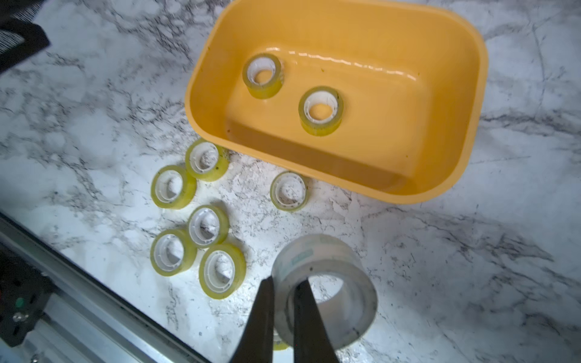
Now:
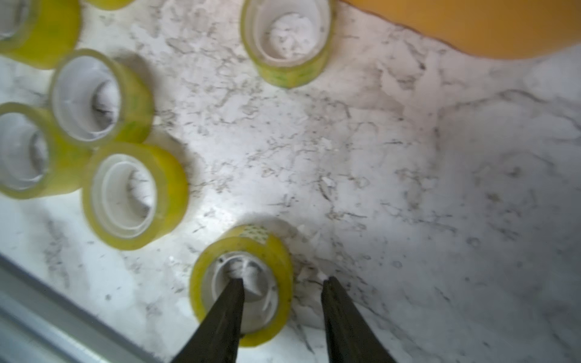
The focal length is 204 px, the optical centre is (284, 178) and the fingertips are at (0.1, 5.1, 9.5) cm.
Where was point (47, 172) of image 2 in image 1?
[182, 261]
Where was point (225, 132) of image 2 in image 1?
[263, 234]
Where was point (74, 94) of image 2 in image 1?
[196, 223]
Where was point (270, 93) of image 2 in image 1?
[283, 214]
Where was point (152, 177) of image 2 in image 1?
[232, 260]
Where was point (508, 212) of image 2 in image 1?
[403, 265]
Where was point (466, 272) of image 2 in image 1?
[390, 300]
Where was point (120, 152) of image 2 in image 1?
[218, 249]
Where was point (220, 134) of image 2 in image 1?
[261, 235]
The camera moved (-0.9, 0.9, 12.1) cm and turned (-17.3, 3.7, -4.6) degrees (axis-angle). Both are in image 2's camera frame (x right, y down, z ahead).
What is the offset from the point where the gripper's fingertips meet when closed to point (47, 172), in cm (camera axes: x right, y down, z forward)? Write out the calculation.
Same point in image 1: (182, 261)
Lens distortion: small
Without the rotation = (182, 261) rotated by (17.3, -3.7, 4.6) degrees = (169, 188)
Parallax in x = 169 − 47 = 122 px
Pixels from centre = 169 − 284 = -115 px
Depth = (focal length × move right − pixels from centre × move ahead) ÷ parallax = (204 × (-0.9) − (-115) × 12.1) ÷ 122 = (-183.6 − (-1391.5)) ÷ 122 = 1207.9 ÷ 122 = 9.9 cm
Right of the camera = (x − centre x) × depth ÷ focal length = (47 − 284) × 9.9 ÷ 204 = -11.5 cm
Down from the camera = (y − centre y) × depth ÷ focal length = (172 − 178) × 9.9 ÷ 204 = -0.3 cm
Offset = (right, down, depth) − fingertips = (-11.5, -0.3, 9.9) − (0.1, 5.1, 9.5) = (-11.6, -5.4, 0.4) cm
Between the fingers? no
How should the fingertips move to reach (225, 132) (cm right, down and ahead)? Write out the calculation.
Same point in image 1: (263, 234)
Lens distortion: small, but non-square pixels can throw off triangulation
Depth by eye ≈ 10.8 cm
Right of the camera = (x − centre x) × depth ÷ focal length = (225 − 284) × 10.8 ÷ 204 = -3.1 cm
Down from the camera = (y − centre y) × depth ÷ focal length = (132 − 178) × 10.8 ÷ 204 = -2.4 cm
Offset = (right, down, depth) − fingertips = (-3.1, -2.4, 10.8) − (0.1, 5.1, 9.5) = (-3.2, -7.5, 1.3) cm
Between the fingers? no
